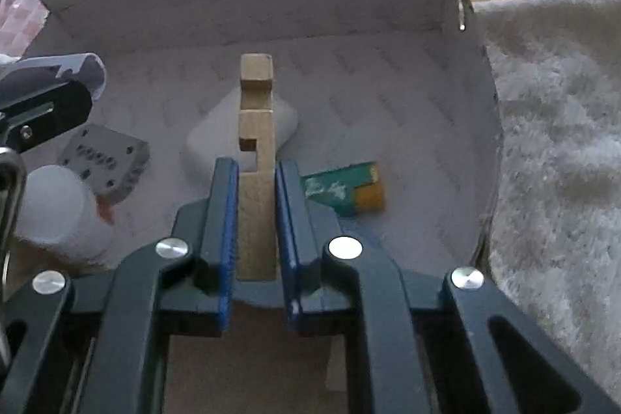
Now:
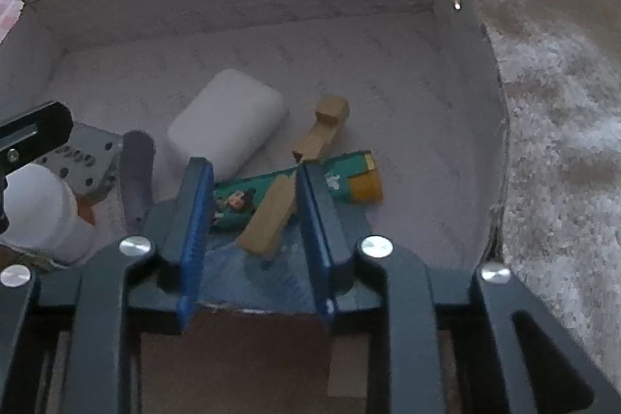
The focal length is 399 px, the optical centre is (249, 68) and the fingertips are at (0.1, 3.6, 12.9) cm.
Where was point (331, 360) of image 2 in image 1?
[329, 358]
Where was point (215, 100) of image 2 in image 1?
[233, 110]
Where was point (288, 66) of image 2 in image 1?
[303, 79]
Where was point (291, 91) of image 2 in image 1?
[305, 103]
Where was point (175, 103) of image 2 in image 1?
[195, 112]
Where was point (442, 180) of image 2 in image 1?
[443, 192]
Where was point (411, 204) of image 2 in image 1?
[412, 215]
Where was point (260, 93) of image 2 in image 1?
[276, 104]
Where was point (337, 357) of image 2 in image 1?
[335, 355]
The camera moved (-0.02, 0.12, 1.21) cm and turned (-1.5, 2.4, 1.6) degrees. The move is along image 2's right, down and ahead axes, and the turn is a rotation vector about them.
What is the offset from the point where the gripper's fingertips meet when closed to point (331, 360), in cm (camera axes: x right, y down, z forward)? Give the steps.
Same point in image 1: (329, 358)
Lens distortion: significant, but it mostly cancels in the depth
With the camera's turn undone = (329, 358) rotated by (1.5, -2.4, -1.6) degrees = (318, 338)
Parallax in y = 338 - 360 = -22 px
Pixels from centre = 338 - 68 = 270 px
Depth = (focal length * move down - pixels from centre * move ahead) / parallax = (399 * 0.12 - 270 * 1.21) / (-22) = (47.88 - 326.7) / (-22) = -278.82 / (-22) = 12.7 cm
Right of the camera: about 3.3 cm
Down from the camera: about 11.8 cm
Offset = (right, down, depth) - fingertips = (3.3, 11.8, 12.7) - (0.1, 3.6, 12.9) = (3.2, 8.2, -0.2) cm
Is that point where the fingertips would close? no
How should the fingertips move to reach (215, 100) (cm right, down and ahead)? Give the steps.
Same point in image 1: (233, 110)
Lens distortion: small
With the camera's turn undone = (233, 110) rotated by (1.5, -2.4, -1.6) degrees = (217, 100)
Parallax in x = 217 - 215 = 2 px, too small to triangulate
Estimated depth: about 18.8 cm
Right of the camera = (x - centre x) * depth / focal length = (215 - 249) * 18.8 / 399 = -1.6 cm
Down from the camera = (y - centre y) * depth / focal length = (100 - 68) * 18.8 / 399 = 1.5 cm
Offset = (right, down, depth) - fingertips = (-1.6, 1.5, 18.8) - (0.1, 3.6, 12.9) = (-1.7, -2.1, 5.9) cm
Is that point where the fingertips would close? no
